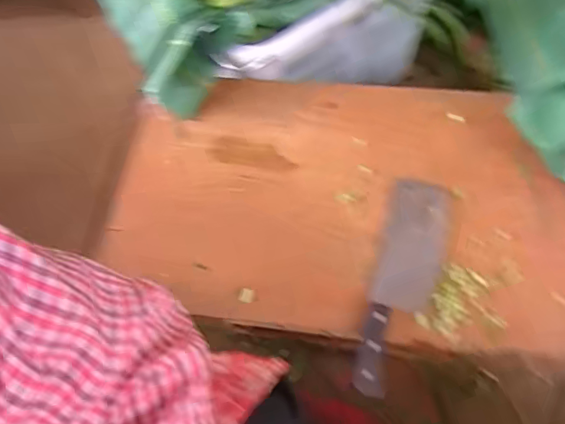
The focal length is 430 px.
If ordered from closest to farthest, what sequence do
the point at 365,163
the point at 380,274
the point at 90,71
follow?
the point at 380,274
the point at 365,163
the point at 90,71

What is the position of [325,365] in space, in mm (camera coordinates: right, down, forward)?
(74, 260, 733)

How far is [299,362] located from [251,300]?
272 millimetres

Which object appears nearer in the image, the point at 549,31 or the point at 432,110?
the point at 432,110

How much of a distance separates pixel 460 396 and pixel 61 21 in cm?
126.1

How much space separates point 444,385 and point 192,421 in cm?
54.2

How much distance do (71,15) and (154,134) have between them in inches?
28.68

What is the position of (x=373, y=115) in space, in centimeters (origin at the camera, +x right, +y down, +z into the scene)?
(13.1, -13.8, 61.2)

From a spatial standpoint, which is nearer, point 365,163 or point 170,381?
point 170,381

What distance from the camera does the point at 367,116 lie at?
613 mm

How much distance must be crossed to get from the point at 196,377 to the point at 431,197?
14.82 inches

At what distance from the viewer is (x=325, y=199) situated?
56.7cm

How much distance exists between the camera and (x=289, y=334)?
73.9cm

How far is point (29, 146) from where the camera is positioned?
1.478 meters

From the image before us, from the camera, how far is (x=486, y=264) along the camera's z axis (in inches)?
19.98

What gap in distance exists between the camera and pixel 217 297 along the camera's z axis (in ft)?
1.728

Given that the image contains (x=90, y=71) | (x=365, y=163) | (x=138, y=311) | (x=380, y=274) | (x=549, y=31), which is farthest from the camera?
(x=90, y=71)

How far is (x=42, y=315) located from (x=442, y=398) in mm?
650

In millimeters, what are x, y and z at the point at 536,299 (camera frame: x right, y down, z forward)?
(297, 102, 486)

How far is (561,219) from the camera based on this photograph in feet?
1.750

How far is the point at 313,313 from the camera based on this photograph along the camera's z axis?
512mm

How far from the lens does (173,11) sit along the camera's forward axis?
63.7 centimetres

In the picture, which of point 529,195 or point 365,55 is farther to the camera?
point 365,55
